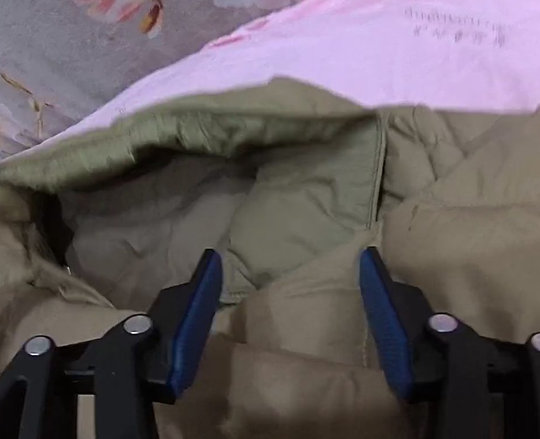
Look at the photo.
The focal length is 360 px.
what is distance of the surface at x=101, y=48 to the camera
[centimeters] 42.3 cm
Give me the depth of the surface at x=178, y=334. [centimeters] 7.9 cm
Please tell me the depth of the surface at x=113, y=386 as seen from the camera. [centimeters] 6.0 cm
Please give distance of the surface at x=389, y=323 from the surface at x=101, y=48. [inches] 20.0 in
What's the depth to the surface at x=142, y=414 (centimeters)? 5.5 cm
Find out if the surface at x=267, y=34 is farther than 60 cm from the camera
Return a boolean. false
